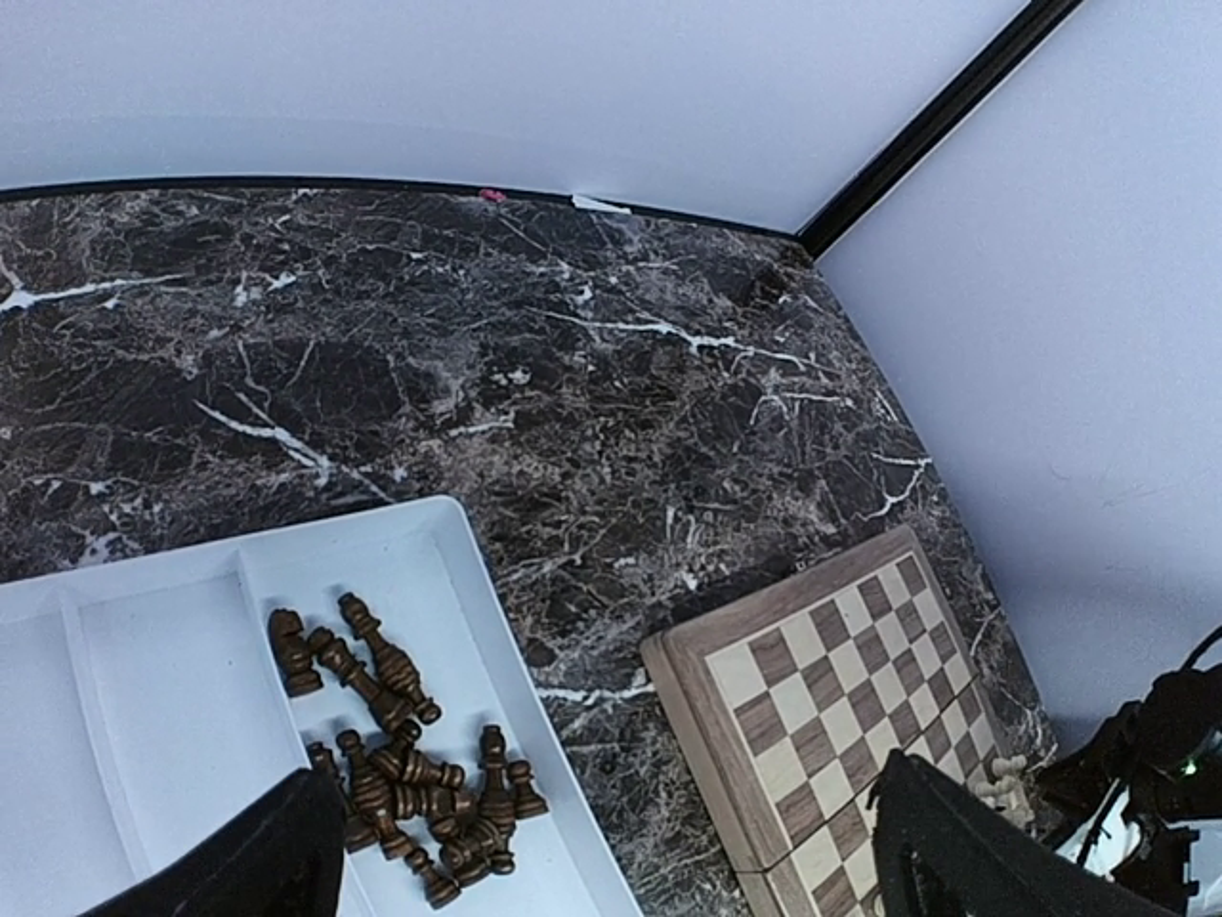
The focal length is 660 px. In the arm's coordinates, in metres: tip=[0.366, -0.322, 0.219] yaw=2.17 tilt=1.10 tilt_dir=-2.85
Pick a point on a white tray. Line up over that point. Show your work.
White tray: pixel (149, 725)
Going straight down, the gripper lands at: (374, 826)
Error right in the picture ≈ -0.099 m
Error up in the picture ≈ 0.024 m
Picture right, in the arm's axes = (cos(yaw), sin(yaw)) = (cos(2.17), sin(2.17)) = (-0.564, 0.826)
Picture up, in the arm's axes = (-sin(yaw), cos(yaw)) = (-0.826, -0.564)
Move = error right · picture right + error up · picture up = -0.099 · (-0.564, 0.826) + 0.024 · (-0.826, -0.564) = (0.036, -0.095) m
Goal = tip + move = (0.366, -0.322) + (0.036, -0.095) = (0.402, -0.417) m
Distance to move = √(0.036² + (-0.095)²) = 0.102 m
Lined up before moving (within 0.02 m)? 0.102 ≥ 0.02, so no
